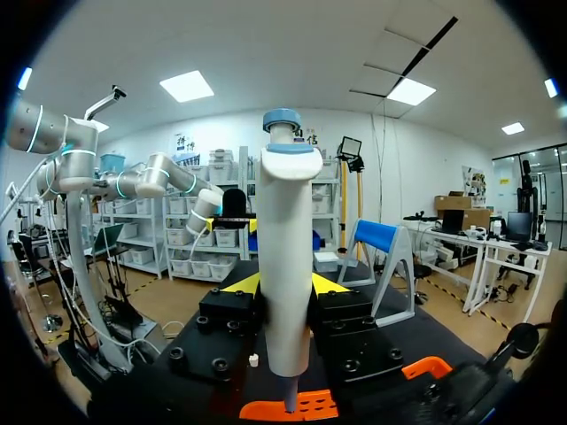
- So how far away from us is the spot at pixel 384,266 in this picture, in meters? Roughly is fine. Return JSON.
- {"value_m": 2.7}
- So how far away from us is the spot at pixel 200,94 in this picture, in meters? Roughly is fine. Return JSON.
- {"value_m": 2.0}
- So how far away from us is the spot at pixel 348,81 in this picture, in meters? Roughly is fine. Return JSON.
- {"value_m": 1.9}
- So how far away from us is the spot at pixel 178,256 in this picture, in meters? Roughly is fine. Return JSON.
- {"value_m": 2.4}
